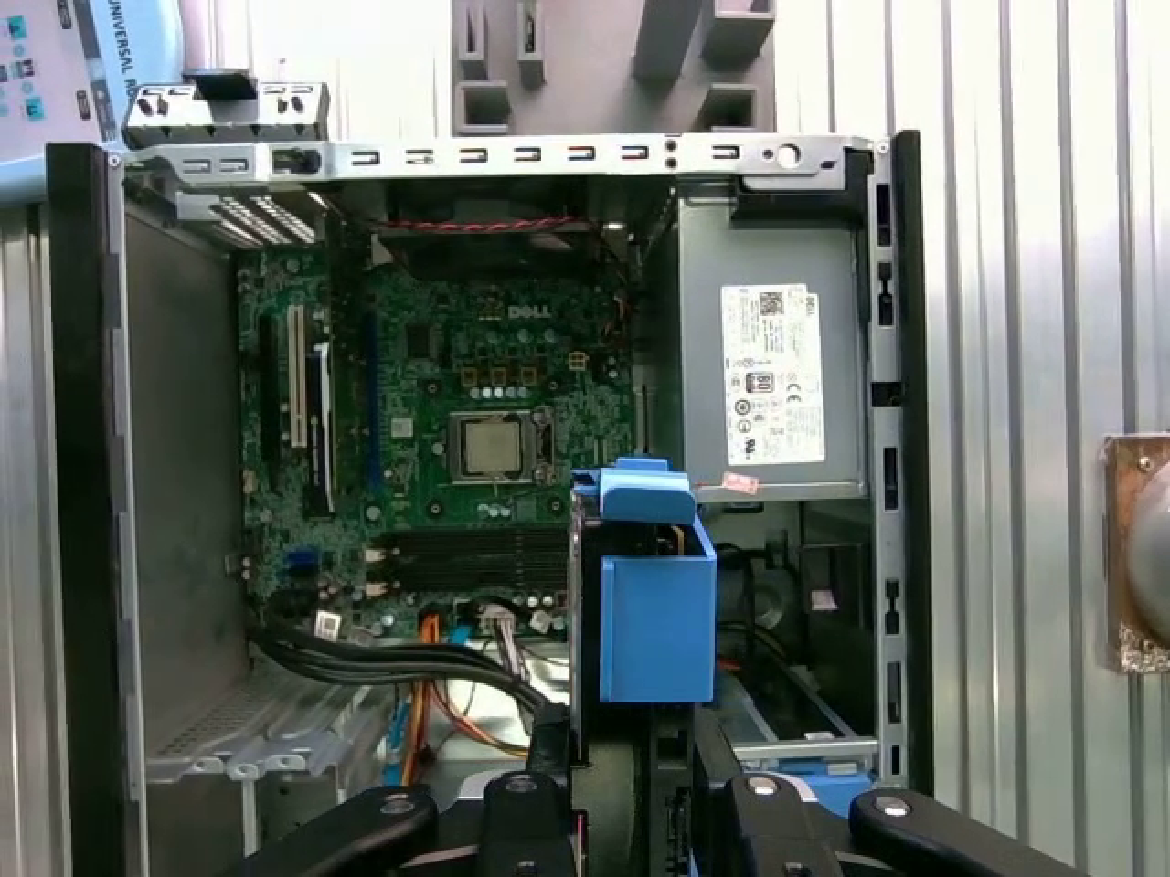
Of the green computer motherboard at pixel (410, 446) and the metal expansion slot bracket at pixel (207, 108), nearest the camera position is the metal expansion slot bracket.
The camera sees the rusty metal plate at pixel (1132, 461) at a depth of 46.8 cm.
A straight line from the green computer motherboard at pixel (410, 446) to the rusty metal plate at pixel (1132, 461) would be 46.8 cm long.
